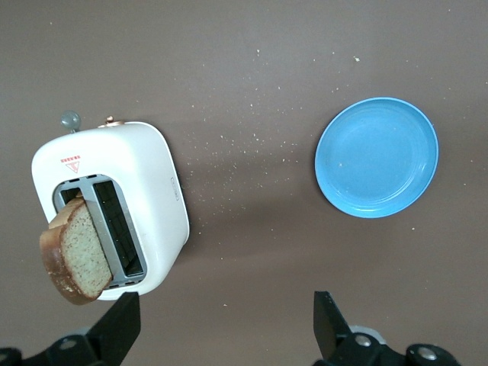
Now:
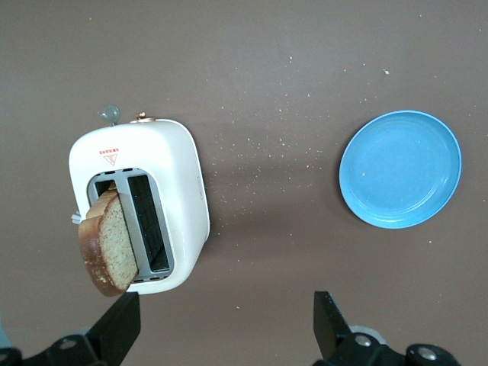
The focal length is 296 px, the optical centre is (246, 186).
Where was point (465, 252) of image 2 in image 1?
[448, 237]
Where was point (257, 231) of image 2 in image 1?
[238, 228]
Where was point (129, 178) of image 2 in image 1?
[94, 184]
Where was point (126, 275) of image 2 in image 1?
[97, 282]
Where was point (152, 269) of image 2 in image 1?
[126, 274]
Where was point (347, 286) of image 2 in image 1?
[332, 277]
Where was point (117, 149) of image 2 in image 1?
[78, 157]
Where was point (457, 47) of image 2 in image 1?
[427, 30]
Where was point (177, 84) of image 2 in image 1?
[145, 85]
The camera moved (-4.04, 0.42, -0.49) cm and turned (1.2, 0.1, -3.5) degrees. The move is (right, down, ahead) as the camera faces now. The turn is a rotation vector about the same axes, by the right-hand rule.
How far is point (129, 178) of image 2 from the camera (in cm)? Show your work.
Match in image 1: (94, 184)
Lens distortion: small
Corrected for the turn = (94, 184) rotated by (-1.2, -0.1, 3.5) degrees = (94, 181)
Parallax in x = 94 − 129 = -35 px
Pixels from centre = 94 − 246 = -152 px
Depth = (focal length × move right − pixels from centre × move ahead) / parallax = (296 × (-4.04) − (-152) × (-0.49)) / (-35) = (-1195.84 − 74.48) / (-35) = -1270.32 / (-35) = 36.3 cm
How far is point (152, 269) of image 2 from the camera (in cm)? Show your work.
Match in image 1: (126, 274)
Lens distortion: small
Corrected for the turn = (126, 274) rotated by (-1.2, -0.1, 3.5) degrees = (119, 273)
Parallax in x = 119 − 152 = -33 px
Pixels from centre = 119 − 246 = -127 px
Depth = (focal length × move right − pixels from centre × move ahead) / parallax = (296 × (-4.04) − (-127) × (-0.49)) / (-33) = (-1195.84 − 62.23) / (-33) = -1258.07 / (-33) = 38.1 cm
